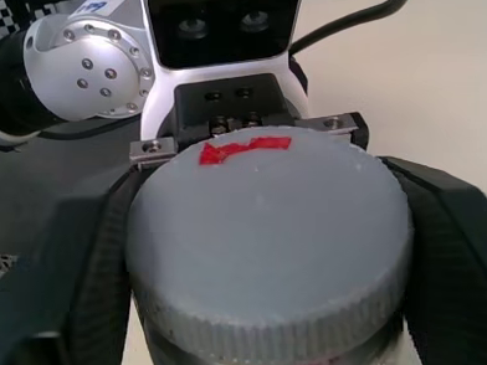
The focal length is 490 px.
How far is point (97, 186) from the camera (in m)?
0.080
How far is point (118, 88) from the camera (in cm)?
23.6
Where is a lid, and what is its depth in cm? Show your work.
Location: (268, 251)
Endpoints: (128, 247), (409, 247)
Apparent span = 409 - 128 = 281 px
Real span ≈ 4.5 cm
Distance from the camera = focal length × real span / apparent span = 490 × 4.5 / 281 = 7.8 cm
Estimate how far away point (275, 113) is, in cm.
14.7
